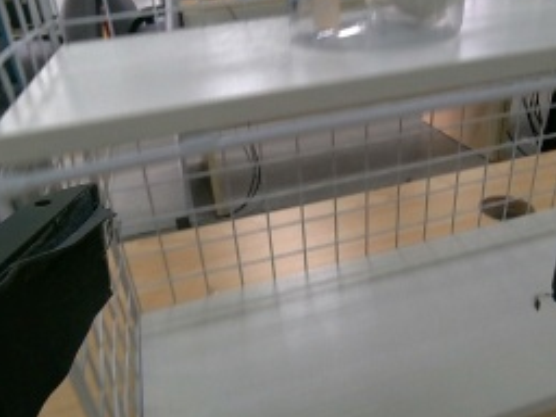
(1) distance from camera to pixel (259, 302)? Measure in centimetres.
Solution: The camera is 33.9 cm from pixel (259, 302).
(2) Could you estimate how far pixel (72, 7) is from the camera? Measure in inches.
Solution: 110.3 in from the camera.
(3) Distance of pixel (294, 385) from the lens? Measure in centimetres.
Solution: I'd estimate 27.4 cm.
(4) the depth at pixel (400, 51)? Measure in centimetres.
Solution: Roughly 16.7 cm from the viewpoint.
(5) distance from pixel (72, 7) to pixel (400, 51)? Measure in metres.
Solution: Estimated: 3.146 m.
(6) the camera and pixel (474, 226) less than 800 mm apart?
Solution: yes
